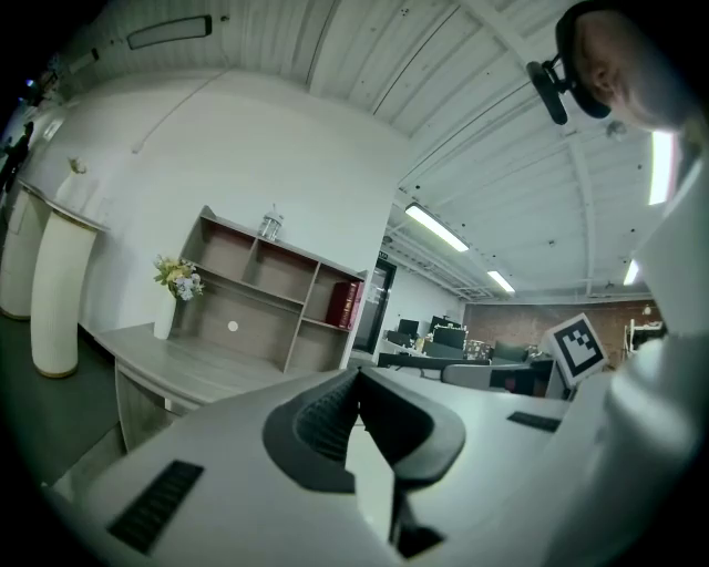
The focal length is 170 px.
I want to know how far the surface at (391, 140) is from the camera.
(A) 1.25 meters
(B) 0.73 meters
A
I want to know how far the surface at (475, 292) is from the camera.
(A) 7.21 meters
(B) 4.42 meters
B
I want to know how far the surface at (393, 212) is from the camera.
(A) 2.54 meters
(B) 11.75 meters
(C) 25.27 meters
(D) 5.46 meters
A
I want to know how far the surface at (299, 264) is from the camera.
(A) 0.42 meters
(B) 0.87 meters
B
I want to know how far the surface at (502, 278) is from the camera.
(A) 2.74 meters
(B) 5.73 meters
A
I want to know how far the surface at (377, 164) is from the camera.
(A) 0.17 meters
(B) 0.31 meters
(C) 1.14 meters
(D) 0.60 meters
C
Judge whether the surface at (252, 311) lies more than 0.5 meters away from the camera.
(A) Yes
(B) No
A
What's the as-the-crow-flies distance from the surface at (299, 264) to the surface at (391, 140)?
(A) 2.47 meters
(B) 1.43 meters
B
